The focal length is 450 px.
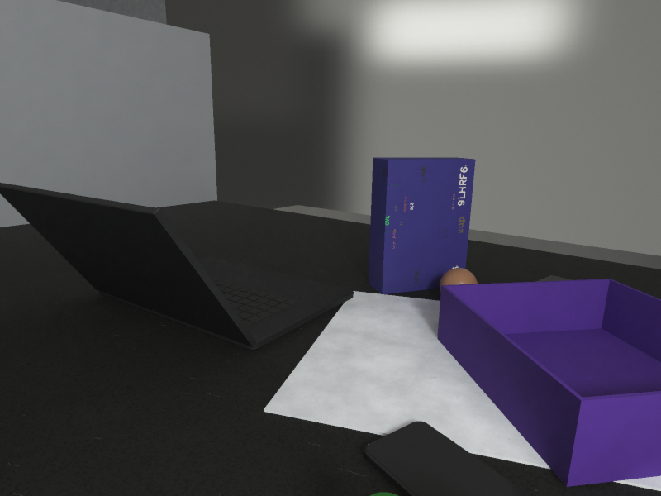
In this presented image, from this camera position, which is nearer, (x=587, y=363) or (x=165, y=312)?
(x=587, y=363)

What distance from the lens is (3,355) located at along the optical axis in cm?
52.3

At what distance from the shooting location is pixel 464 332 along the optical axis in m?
0.497

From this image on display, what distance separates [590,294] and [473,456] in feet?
1.138

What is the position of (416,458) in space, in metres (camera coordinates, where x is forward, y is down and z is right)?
(0.350, 0.164, 0.067)

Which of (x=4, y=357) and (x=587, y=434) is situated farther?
(x=4, y=357)

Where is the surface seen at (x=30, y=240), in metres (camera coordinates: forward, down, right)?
(1.074, -0.019, -0.717)

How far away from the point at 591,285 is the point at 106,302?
69.5 centimetres

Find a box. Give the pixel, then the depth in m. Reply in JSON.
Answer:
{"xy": [418, 221], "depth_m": 0.728}

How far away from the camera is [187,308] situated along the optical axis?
1.795 ft

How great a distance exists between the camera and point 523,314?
0.583m

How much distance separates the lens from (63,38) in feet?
4.115

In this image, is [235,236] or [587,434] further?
[235,236]

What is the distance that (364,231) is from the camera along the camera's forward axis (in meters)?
1.220

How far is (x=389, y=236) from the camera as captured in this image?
0.717m

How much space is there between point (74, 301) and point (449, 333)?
55.9 cm

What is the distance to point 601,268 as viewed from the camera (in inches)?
35.82

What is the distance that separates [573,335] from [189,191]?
55.04 inches

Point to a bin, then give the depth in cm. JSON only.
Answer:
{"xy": [579, 350], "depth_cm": 54.4}
